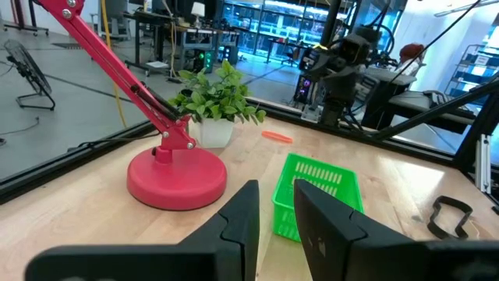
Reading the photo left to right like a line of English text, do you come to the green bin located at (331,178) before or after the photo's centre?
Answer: after
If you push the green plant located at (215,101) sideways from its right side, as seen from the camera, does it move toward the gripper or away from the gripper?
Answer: away from the gripper
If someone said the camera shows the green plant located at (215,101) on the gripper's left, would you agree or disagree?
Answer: agree
